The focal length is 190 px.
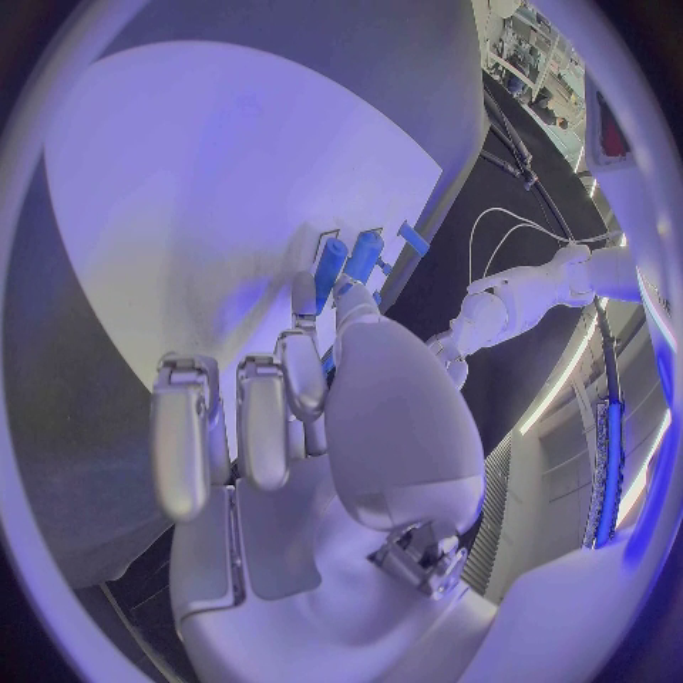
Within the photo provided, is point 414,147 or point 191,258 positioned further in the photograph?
point 414,147

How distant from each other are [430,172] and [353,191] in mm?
172

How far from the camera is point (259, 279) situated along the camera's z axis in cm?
10.5

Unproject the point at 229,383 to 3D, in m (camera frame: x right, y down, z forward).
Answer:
(-0.086, 0.028, 0.142)

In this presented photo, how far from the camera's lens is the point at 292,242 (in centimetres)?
10.7

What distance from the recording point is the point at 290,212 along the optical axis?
0.301 ft

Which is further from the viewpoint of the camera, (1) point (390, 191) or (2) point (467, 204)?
(2) point (467, 204)

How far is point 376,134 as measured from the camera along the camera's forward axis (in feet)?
0.311

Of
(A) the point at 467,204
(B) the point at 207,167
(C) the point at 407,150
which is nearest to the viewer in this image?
(B) the point at 207,167

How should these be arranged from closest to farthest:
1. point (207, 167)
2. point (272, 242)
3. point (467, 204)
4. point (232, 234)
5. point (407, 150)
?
point (207, 167) → point (232, 234) → point (272, 242) → point (407, 150) → point (467, 204)

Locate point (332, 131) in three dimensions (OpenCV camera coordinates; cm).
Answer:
(-0.1, -8.4, 7.4)

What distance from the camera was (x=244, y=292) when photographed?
10.1 cm

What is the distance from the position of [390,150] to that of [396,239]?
14.1 centimetres

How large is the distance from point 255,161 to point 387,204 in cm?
14.8

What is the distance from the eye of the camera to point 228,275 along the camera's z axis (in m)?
0.085

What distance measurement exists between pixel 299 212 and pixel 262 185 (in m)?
0.030

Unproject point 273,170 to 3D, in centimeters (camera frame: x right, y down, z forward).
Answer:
(-2.6, -5.9, 6.8)

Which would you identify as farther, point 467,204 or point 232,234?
point 467,204

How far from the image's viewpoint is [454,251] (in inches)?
23.28

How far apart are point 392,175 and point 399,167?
0.011m

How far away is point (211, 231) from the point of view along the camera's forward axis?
6.4 cm

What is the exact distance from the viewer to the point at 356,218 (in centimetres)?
14.5

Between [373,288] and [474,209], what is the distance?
0.548 meters
